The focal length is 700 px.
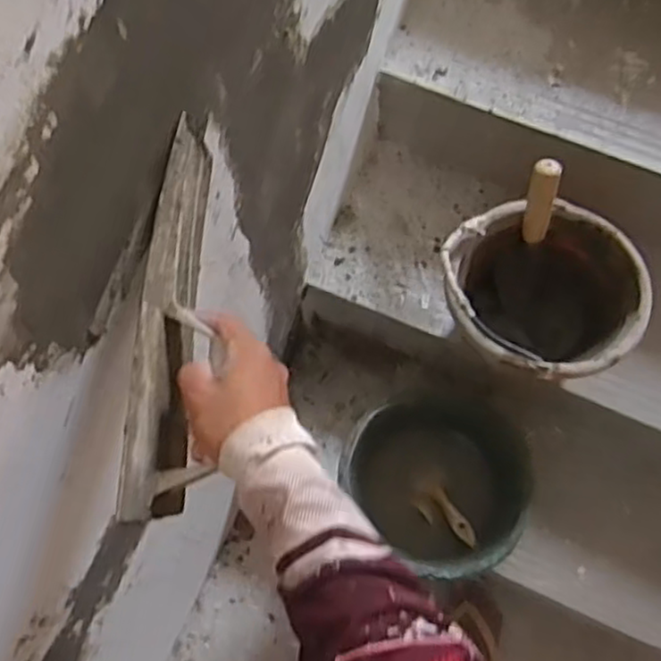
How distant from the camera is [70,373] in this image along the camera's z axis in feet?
1.73

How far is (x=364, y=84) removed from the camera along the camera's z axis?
0.99 meters

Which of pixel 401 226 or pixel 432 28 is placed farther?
pixel 401 226

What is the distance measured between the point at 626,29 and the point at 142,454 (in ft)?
3.09

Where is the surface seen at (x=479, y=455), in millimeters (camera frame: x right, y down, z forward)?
(232, 195, 1097)

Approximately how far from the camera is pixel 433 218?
1.15m

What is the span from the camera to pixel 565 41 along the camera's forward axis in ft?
3.37

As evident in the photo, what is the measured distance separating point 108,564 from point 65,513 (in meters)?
0.19

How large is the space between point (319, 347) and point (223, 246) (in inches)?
22.77

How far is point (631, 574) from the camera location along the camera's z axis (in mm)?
1134

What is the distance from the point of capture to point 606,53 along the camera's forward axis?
3.336 ft

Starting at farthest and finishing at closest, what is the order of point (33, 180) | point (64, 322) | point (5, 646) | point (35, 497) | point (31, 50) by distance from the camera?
point (5, 646) → point (35, 497) → point (64, 322) → point (33, 180) → point (31, 50)

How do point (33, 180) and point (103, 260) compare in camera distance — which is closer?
point (33, 180)

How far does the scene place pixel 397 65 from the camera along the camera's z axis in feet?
3.34

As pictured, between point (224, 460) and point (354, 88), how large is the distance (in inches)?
25.40

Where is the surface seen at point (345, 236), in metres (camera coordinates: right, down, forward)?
(0.024, -0.153, 1.141)

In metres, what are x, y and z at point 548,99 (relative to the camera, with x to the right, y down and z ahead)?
(0.307, -0.326, 0.992)

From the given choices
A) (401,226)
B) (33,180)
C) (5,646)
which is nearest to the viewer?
(33,180)

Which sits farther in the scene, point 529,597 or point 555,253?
point 529,597

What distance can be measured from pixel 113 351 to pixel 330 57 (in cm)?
43.0

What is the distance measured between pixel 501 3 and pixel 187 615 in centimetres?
117.2

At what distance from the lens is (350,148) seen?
1.05 m

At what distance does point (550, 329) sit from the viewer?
106.3 cm
